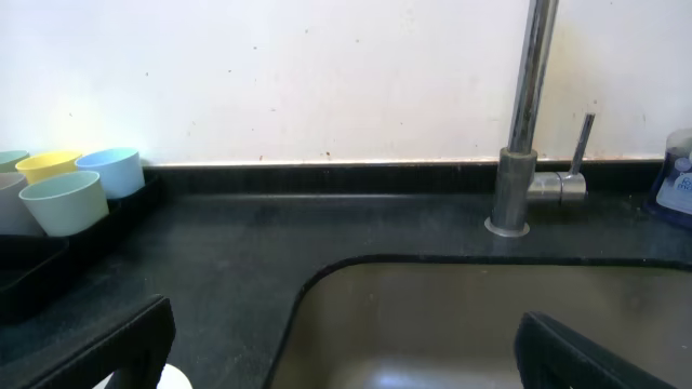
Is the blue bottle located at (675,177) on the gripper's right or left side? right
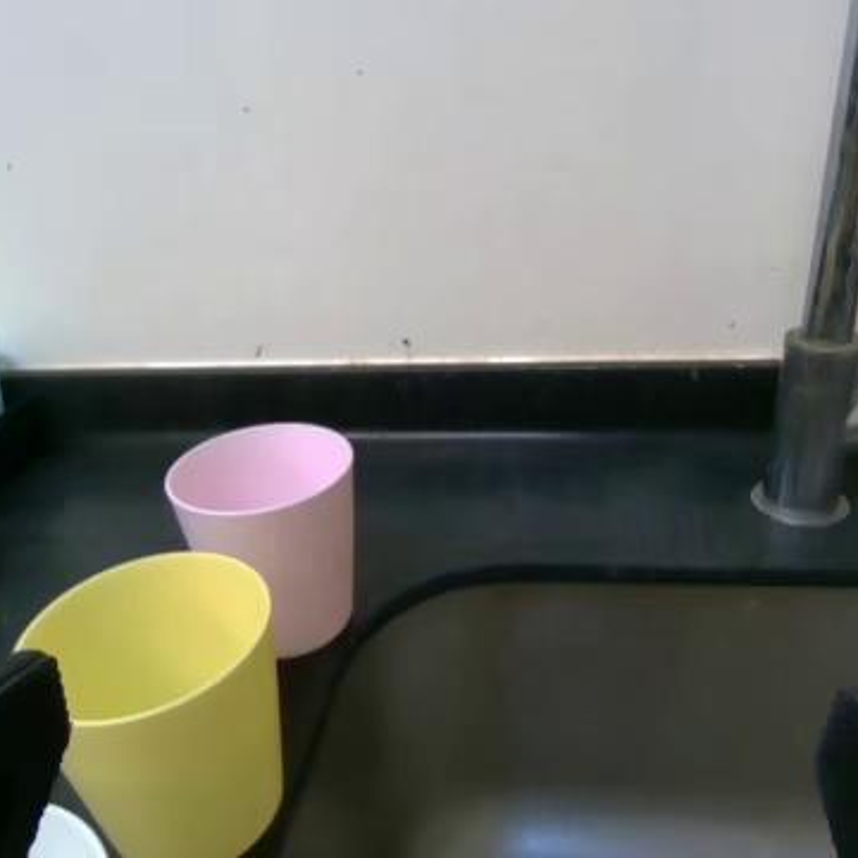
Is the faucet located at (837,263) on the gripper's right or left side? right
